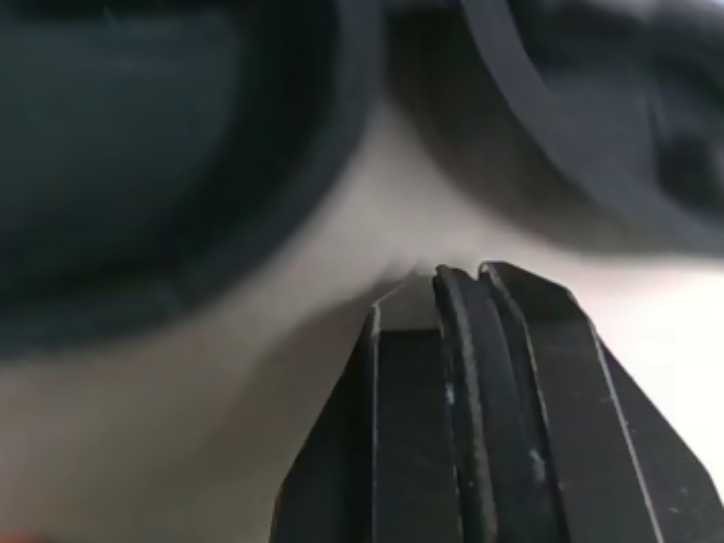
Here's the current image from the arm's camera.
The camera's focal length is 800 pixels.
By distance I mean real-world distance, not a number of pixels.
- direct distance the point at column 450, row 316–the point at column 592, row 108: 37 mm
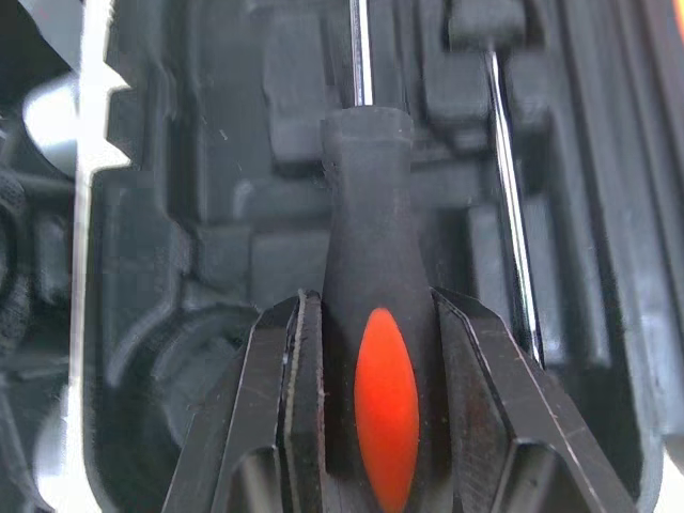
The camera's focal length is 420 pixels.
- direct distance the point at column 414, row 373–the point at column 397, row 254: 23 mm
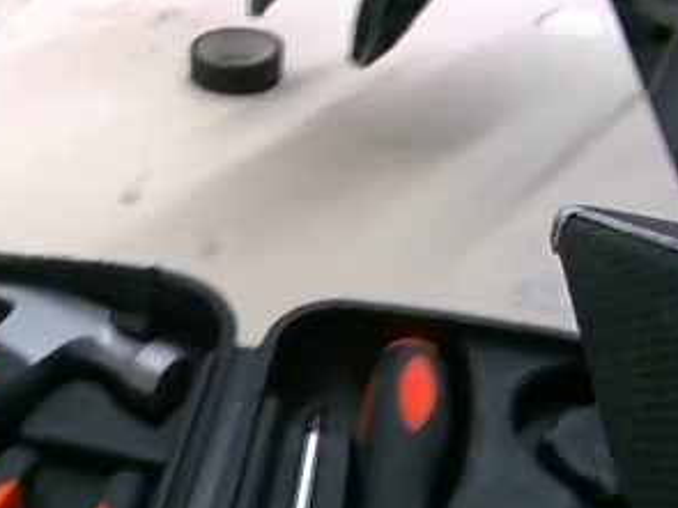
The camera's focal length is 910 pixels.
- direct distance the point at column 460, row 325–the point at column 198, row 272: 115 mm
